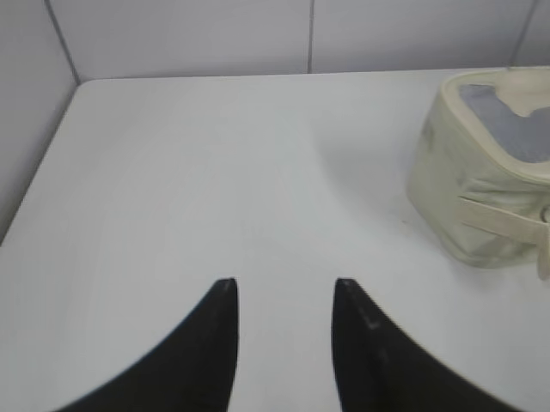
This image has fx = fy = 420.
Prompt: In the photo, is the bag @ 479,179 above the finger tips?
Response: Yes.

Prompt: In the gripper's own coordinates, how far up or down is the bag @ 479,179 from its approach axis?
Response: Down 4.7 cm.

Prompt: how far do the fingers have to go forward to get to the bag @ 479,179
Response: ~25.3 cm.

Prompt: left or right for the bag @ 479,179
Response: Right.

